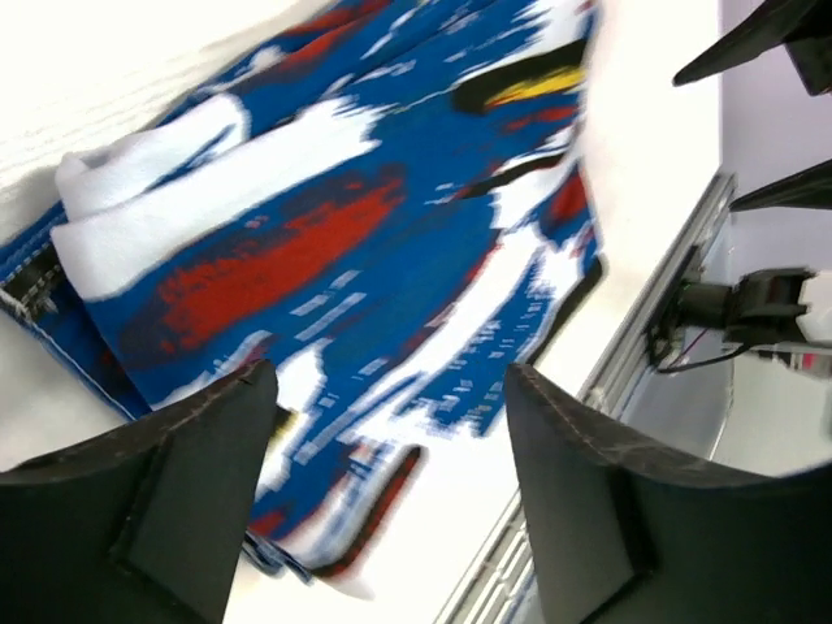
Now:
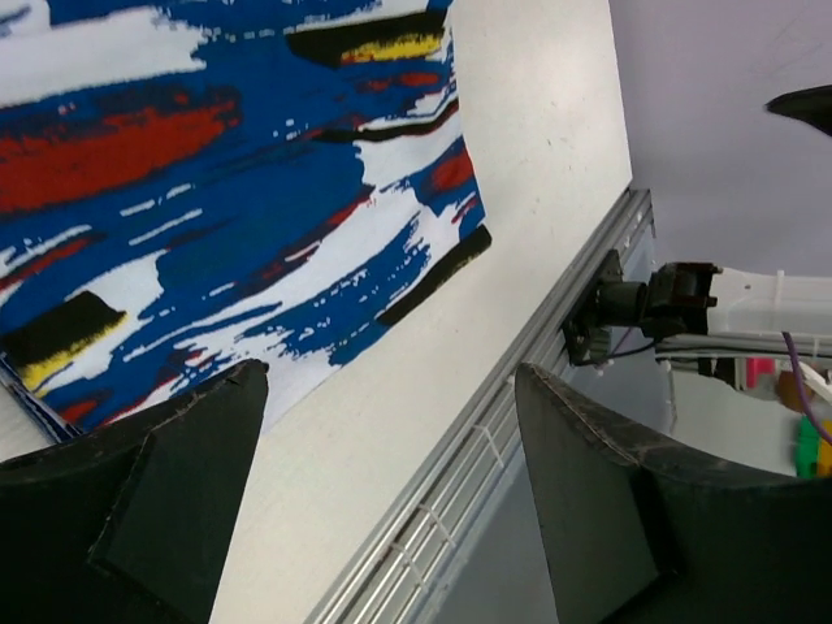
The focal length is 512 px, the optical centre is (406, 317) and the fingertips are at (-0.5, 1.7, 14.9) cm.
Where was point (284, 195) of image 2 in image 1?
[430, 260]
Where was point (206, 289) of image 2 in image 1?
[358, 367]
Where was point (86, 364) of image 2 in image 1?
[271, 475]
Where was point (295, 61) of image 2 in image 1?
[451, 118]
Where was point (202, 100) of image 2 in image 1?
[373, 183]
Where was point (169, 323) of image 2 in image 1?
[333, 413]
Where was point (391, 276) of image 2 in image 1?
[517, 326]
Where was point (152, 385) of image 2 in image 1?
[326, 487]
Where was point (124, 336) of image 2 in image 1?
[299, 437]
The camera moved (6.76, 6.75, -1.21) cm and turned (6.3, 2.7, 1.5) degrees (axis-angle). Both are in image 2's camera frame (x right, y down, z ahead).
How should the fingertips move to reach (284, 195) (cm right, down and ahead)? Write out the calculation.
Same point in image 1: (430, 260)
Lens distortion: small
With the camera's turn undone = (430, 260) rotated by (-6.3, -2.7, -1.5) degrees = (405, 316)
Disparity in x = 405 − 284 = 121 px
Pixels from centre = 405 − 406 = -1 px
Depth = (focal length × move right − pixels from centre × move ahead) / disparity = (512 × 6.76 − (-1) × (-1.21)) / 121 = (3461.12 − 1.21) / 121 = 3459.91 / 121 = 28.6 cm
Right of the camera = (x − centre x) × depth / focal length = (284 − 406) × 28.6 / 512 = -6.8 cm
Down from the camera = (y − centre y) × depth / focal length = (195 − 317) × 28.6 / 512 = -6.8 cm
From the fingertips = (right, down, depth) − fingertips = (-6.8, -6.8, 28.6) − (-0.5, 1.7, 14.9) = (-6.3, -8.5, 13.7) cm
Is that point where the fingertips would close? no
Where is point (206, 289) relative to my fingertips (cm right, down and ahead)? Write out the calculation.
Same point in image 1: (358, 367)
Lens distortion: small
With the camera's turn undone = (358, 367) rotated by (-6.3, -2.7, -1.5) degrees = (335, 427)
Disparity in y = 427 − 289 = 138 px
Pixels from centre = 427 − 317 = 110 px
Depth = (focal length × move down − pixels from centre × move ahead) / disparity = (512 × 6.75 − 110 × (-1.21)) / 138 = (3456 − (-133.1)) / 138 = 3589.1 / 138 = 26.0 cm
Right of the camera = (x − centre x) × depth / focal length = (206 − 406) × 26.0 / 512 = -10.2 cm
Down from the camera = (y − centre y) × depth / focal length = (289 − 317) × 26.0 / 512 = -1.4 cm
From the fingertips = (right, down, depth) − fingertips = (-10.2, -1.4, 26.0) − (-0.5, 1.7, 14.9) = (-9.7, -3.1, 11.1) cm
Is that point where the fingertips would close? no
